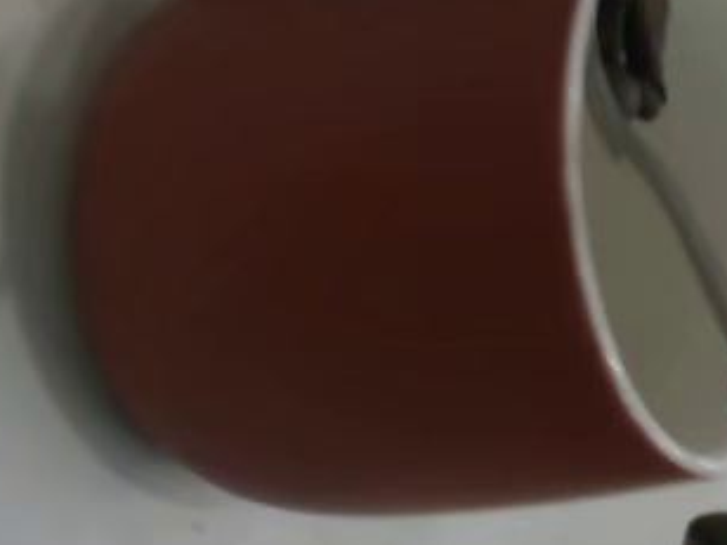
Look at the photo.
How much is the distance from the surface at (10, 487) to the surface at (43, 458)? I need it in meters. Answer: 0.007 m.
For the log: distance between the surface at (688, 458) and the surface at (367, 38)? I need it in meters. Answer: 0.068 m.
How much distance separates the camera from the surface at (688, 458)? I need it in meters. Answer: 0.187 m.
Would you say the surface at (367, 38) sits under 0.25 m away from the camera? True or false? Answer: True.
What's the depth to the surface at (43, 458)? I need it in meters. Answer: 0.215 m.
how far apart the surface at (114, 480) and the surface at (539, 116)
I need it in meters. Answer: 0.096 m.
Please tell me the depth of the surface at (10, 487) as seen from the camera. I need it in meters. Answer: 0.210 m.
